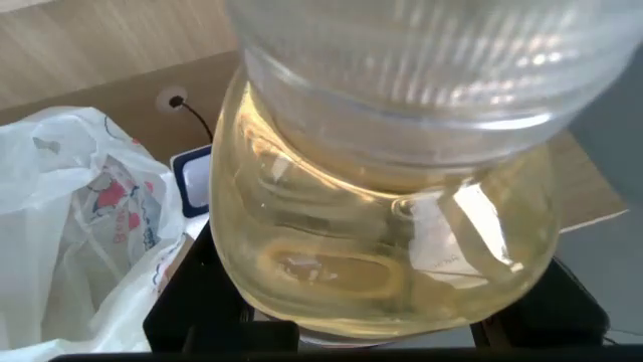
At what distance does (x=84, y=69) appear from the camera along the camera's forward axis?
466 mm

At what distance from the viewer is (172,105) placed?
51.1cm

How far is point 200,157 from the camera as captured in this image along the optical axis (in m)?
0.461

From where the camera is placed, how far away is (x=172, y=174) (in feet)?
1.416

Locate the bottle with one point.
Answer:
(392,231)

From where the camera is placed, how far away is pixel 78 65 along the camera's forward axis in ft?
1.505
